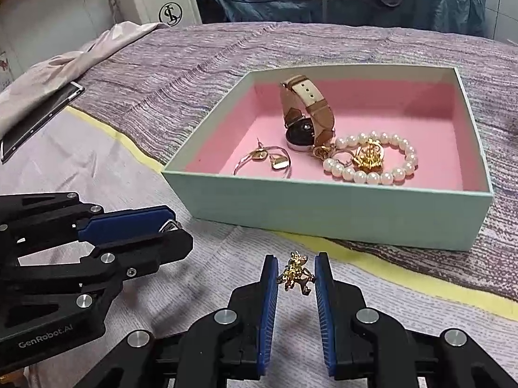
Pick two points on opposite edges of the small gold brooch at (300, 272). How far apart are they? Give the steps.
Physical size ≈ 1.6 cm
Opposite edges: (292, 289), (308, 257)
Size in the image = √((308 - 292)² + (289 - 257)²) = 36 px
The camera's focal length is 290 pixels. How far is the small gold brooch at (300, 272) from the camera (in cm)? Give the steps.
Distance = focal length × physical size / size in the image = 290 × 1.6 / 36 = 12.9 cm
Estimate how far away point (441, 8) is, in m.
0.67
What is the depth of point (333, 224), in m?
0.16
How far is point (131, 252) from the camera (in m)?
0.12
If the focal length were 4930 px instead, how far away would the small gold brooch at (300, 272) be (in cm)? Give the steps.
Distance = focal length × physical size / size in the image = 4930 × 1.6 / 36 = 219.1 cm
